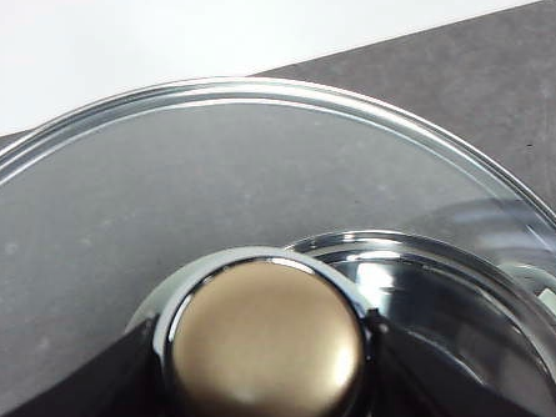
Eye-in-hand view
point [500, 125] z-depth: 72.2 cm
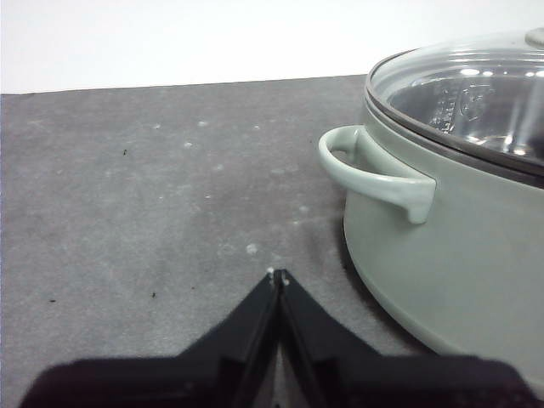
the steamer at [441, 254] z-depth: 18.9 cm
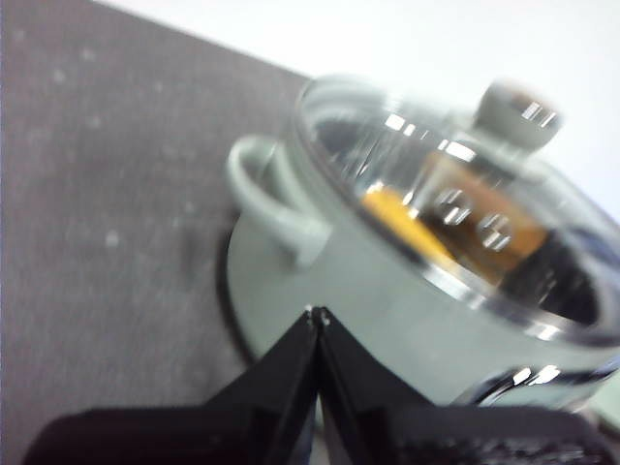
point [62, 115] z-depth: 39.6 cm
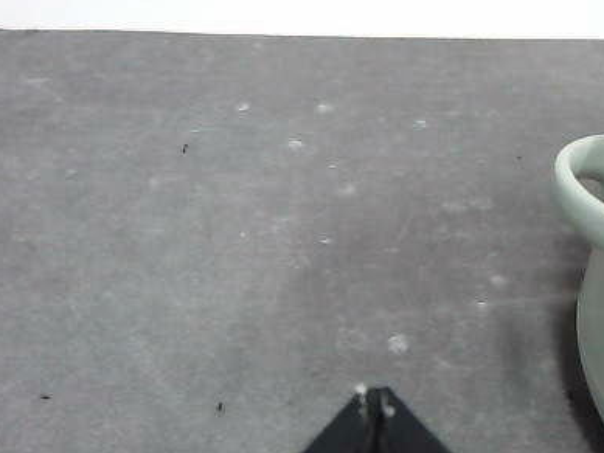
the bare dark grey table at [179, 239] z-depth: 41.2 cm
